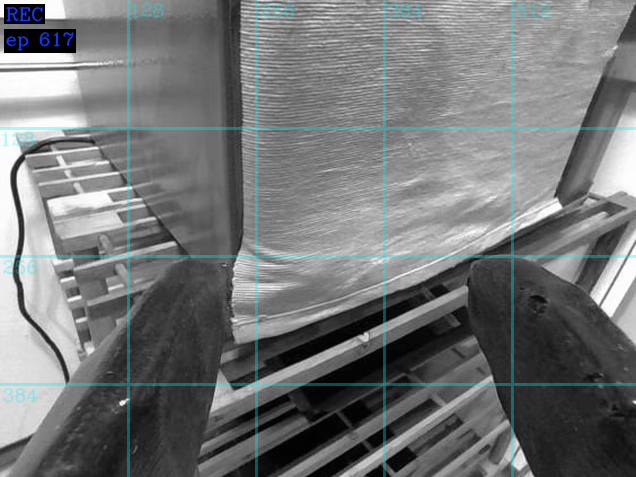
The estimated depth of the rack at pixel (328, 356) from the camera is 29.3 cm.
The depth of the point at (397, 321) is 32.8 cm.
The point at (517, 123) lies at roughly 32.2 cm from the camera.
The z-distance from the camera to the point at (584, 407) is 6.3 cm.
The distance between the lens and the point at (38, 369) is 73.8 cm.
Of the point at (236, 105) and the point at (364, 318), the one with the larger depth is the point at (364, 318).
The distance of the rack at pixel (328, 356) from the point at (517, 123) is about 21.1 cm.
